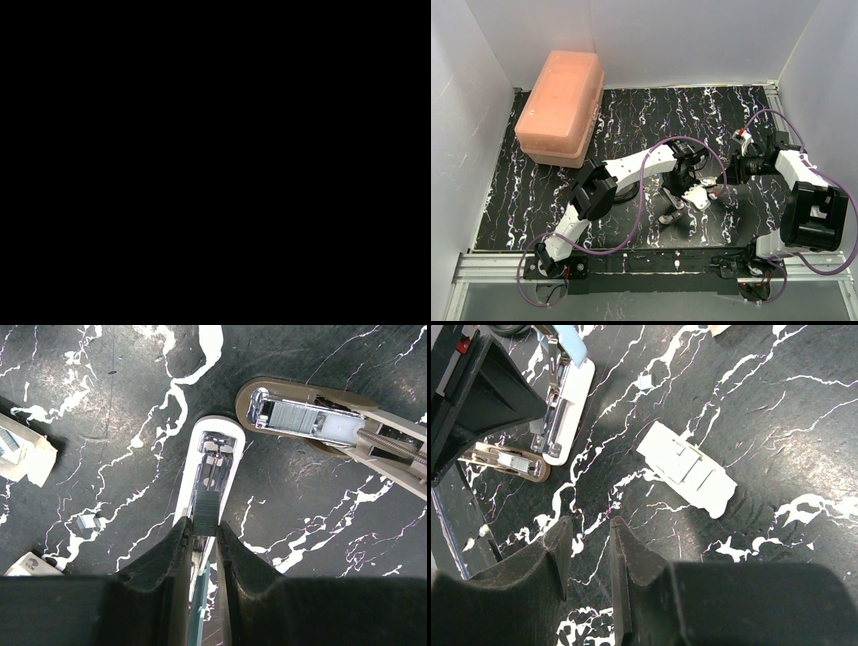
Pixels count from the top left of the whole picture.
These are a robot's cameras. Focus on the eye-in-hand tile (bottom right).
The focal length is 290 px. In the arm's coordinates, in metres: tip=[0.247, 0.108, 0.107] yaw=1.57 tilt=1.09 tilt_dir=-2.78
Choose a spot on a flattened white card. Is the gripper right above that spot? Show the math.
Flattened white card: pixel (686, 469)
Spot straight below the gripper: (661, 520)
Gap right in the picture ≈ 0.025 m
Gap up in the picture ≈ 0.037 m
Picture right, in the arm's axes = (cos(yaw), sin(yaw)) = (cos(1.57), sin(1.57)) = (0.001, 1.000)
Picture up, in the arm's axes = (-sin(yaw), cos(yaw)) = (-1.000, 0.001)
Move = gap right × picture right + gap up × picture up = 0.025 × (0.001, 1.000) + 0.037 × (-1.000, 0.001) = (-0.037, 0.025) m
Goal = tip + move = (0.247, 0.108) + (-0.037, 0.025) = (0.210, 0.133) m
Length of the move = √((-0.037)² + 0.025²) = 0.045 m
Lined up (within 0.02 m)? 0.045 ≥ 0.02, so no
